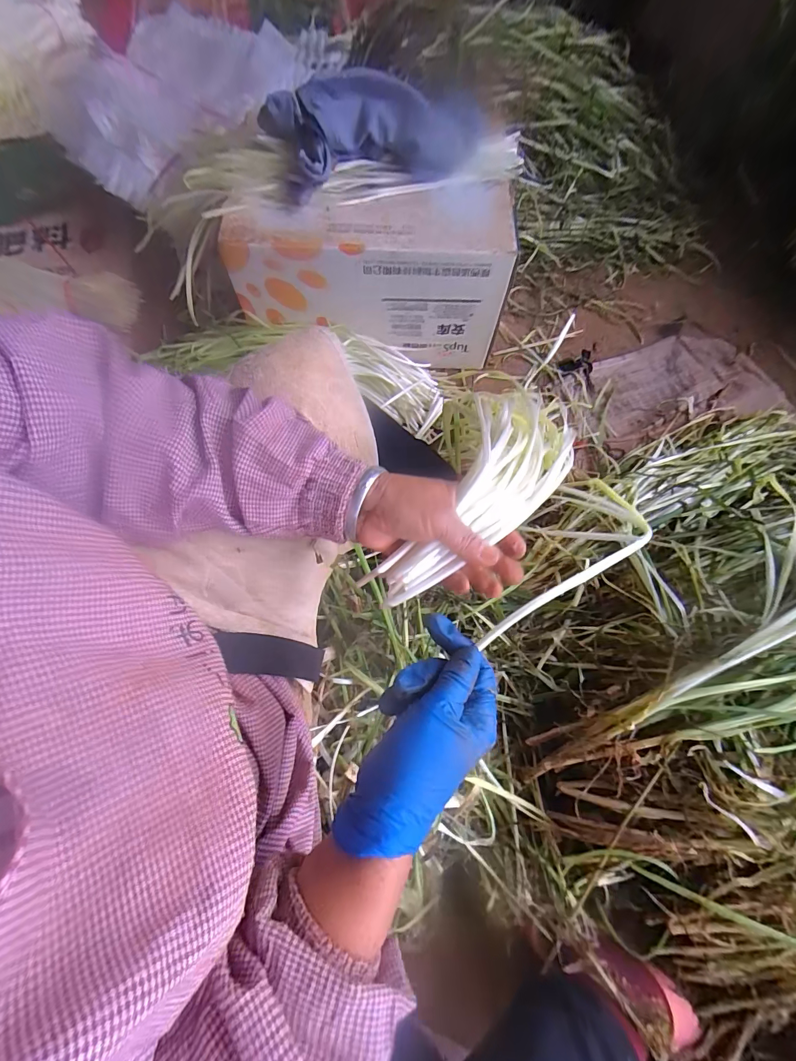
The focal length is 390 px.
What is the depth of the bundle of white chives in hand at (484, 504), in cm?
30.8
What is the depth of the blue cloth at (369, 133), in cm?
56.5
